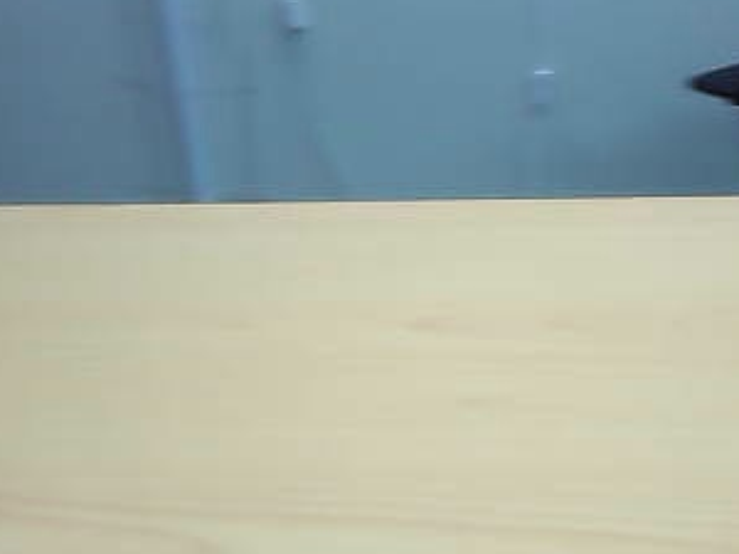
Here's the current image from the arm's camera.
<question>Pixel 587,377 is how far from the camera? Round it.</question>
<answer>51 cm from the camera.</answer>
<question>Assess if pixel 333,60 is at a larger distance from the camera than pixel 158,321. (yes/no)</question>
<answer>yes</answer>
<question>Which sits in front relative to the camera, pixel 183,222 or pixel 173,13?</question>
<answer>Pixel 183,222 is closest.</answer>
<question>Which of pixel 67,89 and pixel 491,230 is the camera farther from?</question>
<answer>I think pixel 67,89.</answer>
